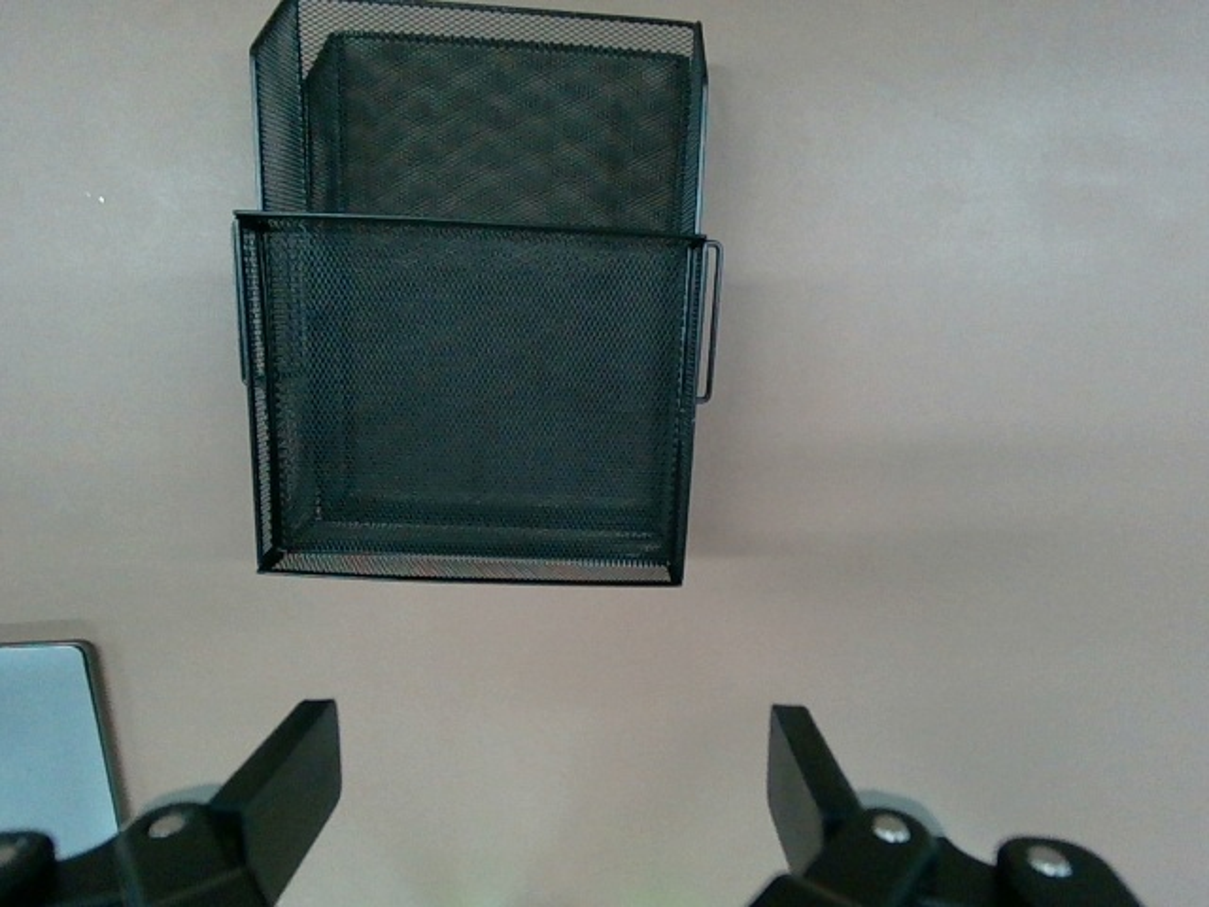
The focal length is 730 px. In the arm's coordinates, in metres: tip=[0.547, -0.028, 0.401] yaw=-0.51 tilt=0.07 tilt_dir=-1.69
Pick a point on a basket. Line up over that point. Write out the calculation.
Basket: pixel (476, 274)
Going straight down, the gripper lands at: (574, 441)
Gap right in the picture ≈ -0.062 m
Gap up in the picture ≈ 0.120 m
Picture right, in the arm's axes = (cos(yaw), sin(yaw)) = (cos(-0.51), sin(-0.51)) = (0.873, -0.488)
Picture up, in the arm's axes = (-sin(yaw), cos(yaw)) = (0.488, 0.873)
Move = gap right · picture right + gap up · picture up = -0.062 · (0.873, -0.488) + 0.120 · (0.488, 0.873) = (0.004, 0.135) m
Target = tip + move = (0.547, -0.028) + (0.004, 0.135) = (0.551, 0.107) m
Length of the move = √(0.004² + 0.135²) = 0.135 m
Lined up to begin with (within 0.02 m)? 0.135 ≥ 0.02, so no
